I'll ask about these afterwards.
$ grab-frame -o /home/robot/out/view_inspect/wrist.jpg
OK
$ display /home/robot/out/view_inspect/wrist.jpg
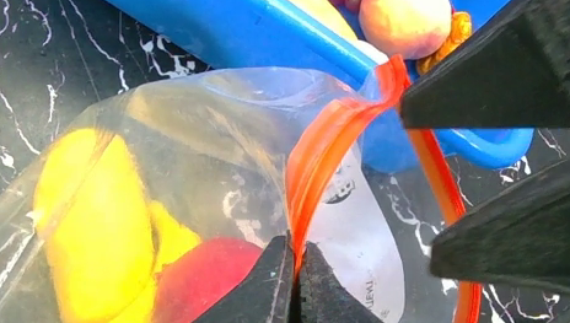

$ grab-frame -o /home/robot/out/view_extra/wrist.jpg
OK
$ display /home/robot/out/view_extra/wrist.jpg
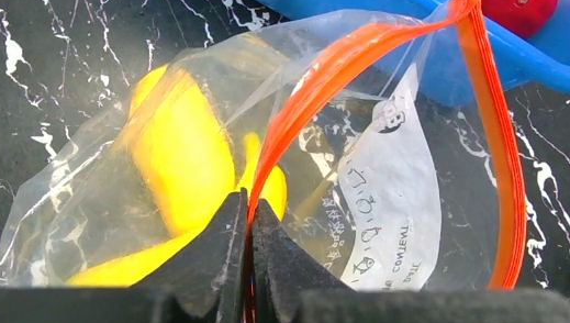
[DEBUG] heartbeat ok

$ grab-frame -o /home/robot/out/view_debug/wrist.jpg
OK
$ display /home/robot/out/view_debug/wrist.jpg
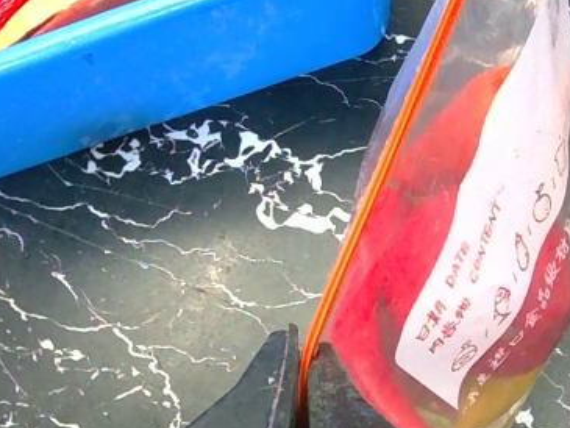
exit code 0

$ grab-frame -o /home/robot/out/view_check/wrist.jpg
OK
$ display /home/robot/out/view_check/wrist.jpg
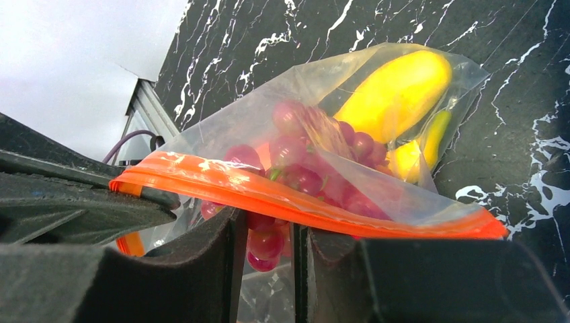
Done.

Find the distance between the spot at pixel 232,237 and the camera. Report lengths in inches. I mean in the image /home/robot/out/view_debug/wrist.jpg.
Approximately 17 inches
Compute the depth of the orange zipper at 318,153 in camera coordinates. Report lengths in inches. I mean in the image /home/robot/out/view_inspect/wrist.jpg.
Approximately 5 inches
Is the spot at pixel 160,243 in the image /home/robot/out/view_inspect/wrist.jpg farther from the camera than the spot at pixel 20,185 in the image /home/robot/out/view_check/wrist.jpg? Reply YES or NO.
YES
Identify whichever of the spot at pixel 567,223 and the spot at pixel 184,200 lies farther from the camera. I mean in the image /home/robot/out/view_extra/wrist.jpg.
The spot at pixel 567,223
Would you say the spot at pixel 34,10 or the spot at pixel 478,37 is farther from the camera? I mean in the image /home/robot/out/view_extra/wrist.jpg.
The spot at pixel 34,10
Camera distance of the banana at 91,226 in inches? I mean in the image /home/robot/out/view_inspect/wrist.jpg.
Approximately 11 inches
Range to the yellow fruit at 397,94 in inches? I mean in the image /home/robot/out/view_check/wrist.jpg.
Approximately 9 inches
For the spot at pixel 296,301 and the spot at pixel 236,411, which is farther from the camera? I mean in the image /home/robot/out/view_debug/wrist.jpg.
The spot at pixel 296,301
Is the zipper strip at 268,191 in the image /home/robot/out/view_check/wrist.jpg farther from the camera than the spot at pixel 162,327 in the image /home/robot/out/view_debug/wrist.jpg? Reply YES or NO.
NO
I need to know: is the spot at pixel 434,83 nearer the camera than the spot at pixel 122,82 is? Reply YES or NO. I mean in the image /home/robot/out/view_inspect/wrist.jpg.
YES
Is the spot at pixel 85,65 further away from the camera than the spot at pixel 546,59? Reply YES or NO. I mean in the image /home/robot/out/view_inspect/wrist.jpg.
YES
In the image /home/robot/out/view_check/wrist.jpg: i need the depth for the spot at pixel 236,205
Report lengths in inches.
Approximately 4 inches
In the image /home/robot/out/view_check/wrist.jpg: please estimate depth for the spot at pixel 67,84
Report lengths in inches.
Approximately 22 inches
